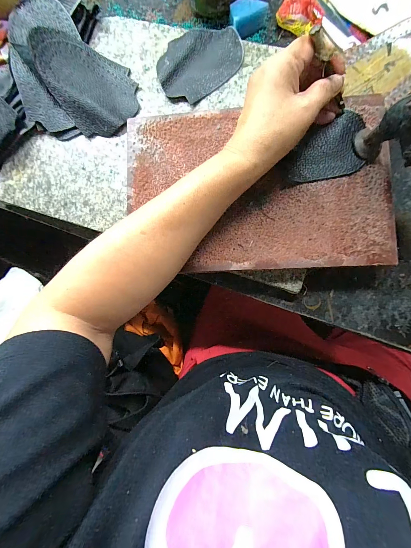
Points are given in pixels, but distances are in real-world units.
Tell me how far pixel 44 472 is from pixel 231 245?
22.3 cm

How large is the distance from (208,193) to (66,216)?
0.201 m

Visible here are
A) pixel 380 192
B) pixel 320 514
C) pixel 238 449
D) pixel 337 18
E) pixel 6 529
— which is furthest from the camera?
pixel 337 18

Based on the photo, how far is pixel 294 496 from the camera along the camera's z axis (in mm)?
165

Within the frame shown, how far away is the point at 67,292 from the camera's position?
0.674 ft

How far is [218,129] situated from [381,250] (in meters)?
0.214

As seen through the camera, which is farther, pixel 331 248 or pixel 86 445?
pixel 331 248

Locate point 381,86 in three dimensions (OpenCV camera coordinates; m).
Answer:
(0.200, -0.213, 0.284)

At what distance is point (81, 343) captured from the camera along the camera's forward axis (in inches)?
7.79

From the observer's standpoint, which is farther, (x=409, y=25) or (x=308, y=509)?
(x=409, y=25)

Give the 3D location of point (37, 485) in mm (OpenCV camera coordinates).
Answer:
(-85, 107, 127)

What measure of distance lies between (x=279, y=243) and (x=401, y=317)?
0.162 meters

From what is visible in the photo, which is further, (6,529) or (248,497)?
(248,497)

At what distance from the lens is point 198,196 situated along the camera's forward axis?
0.717 ft

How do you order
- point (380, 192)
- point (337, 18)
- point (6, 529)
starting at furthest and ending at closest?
1. point (337, 18)
2. point (380, 192)
3. point (6, 529)

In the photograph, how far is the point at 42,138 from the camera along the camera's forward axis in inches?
12.77

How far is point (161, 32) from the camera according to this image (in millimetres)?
317

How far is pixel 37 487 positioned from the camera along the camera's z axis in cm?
12.6

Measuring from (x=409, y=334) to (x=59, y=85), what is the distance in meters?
0.491

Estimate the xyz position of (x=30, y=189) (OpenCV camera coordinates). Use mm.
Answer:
(-225, -109, 323)

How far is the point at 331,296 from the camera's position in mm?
290

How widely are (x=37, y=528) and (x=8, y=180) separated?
36.5cm

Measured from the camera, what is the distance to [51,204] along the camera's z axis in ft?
1.042
